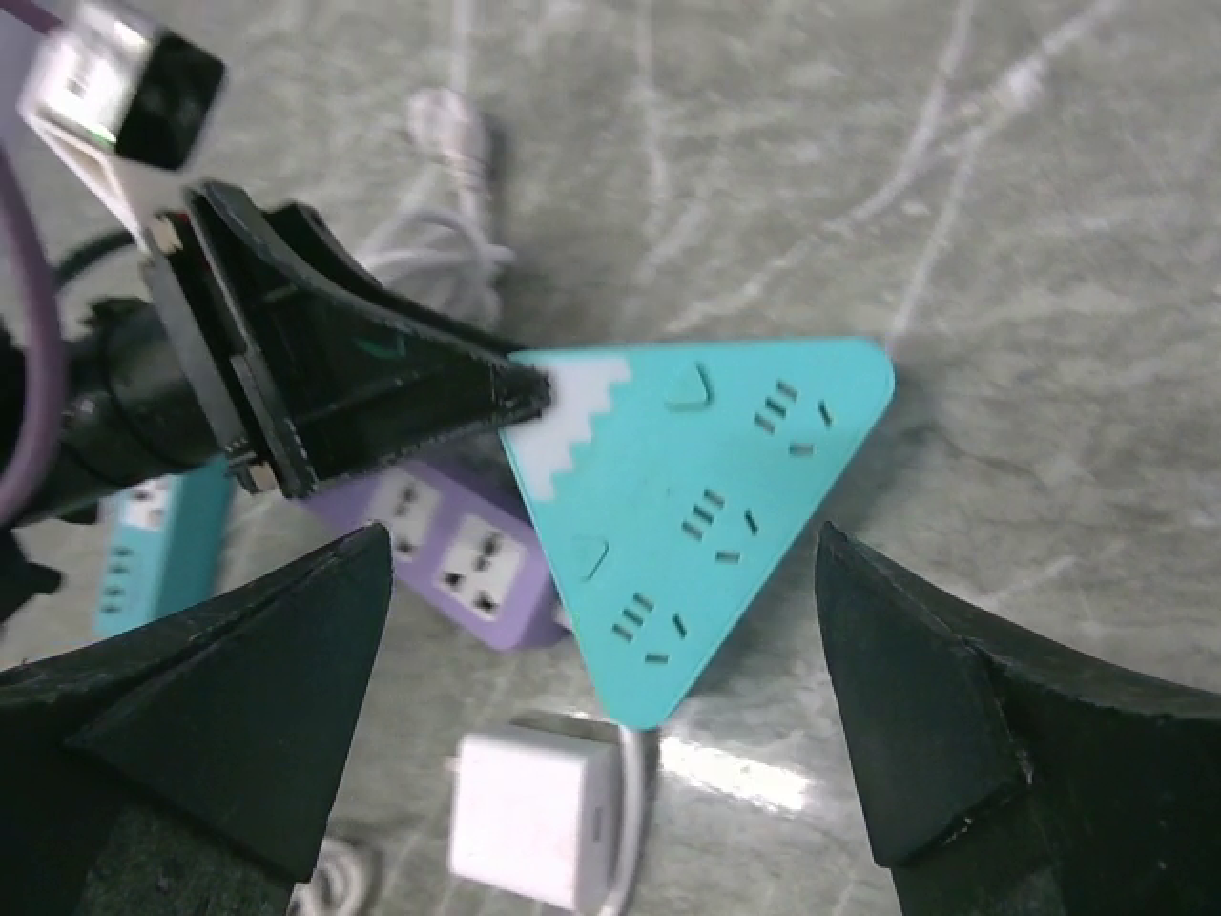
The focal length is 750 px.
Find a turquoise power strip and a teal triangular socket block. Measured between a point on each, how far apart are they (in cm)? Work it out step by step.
Turquoise power strip: pixel (166, 539), depth ≈ 39.1 cm
Teal triangular socket block: pixel (676, 466), depth ≈ 24.6 cm
Offset in the image plane ≈ 26.1 cm
Depth offset = 39.1 - 24.6 = 14.5 cm
Straight-line distance = √(offset in the image plane² + depth offset²) = √(26.1² + 14.5²) = 29.9 cm
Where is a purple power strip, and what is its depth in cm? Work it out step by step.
Position in the image: (464, 542)
Edge pixels: (416, 592), (495, 489)
Size in pixels = √((495 - 416)² + (592 - 489)²) = 130 px
Physical size ≈ 5.4 cm
Depth = focal length × physical size / size in pixels = 750 × 5.4 / 130 = 31.2 cm
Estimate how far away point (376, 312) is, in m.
0.231
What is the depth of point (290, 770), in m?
0.107
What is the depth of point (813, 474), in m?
0.235
